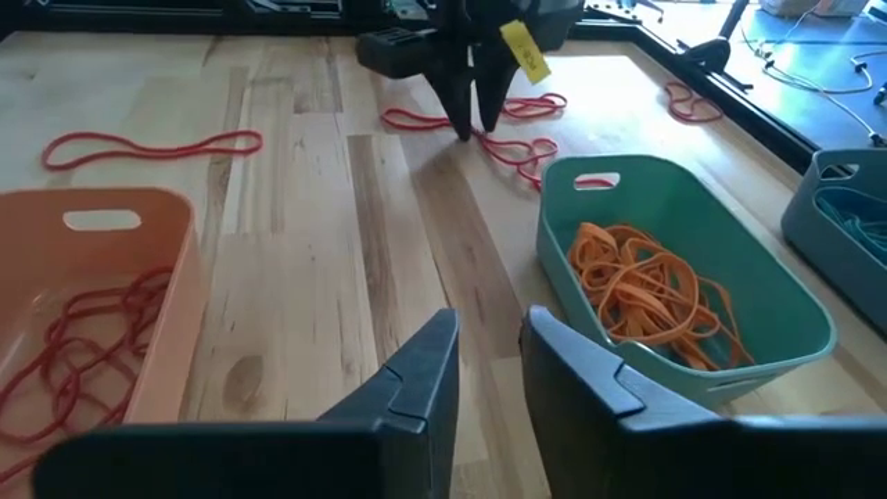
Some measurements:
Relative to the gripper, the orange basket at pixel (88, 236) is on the left.
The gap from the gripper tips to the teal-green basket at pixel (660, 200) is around 235 mm.
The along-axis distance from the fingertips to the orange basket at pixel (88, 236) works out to 119 mm.
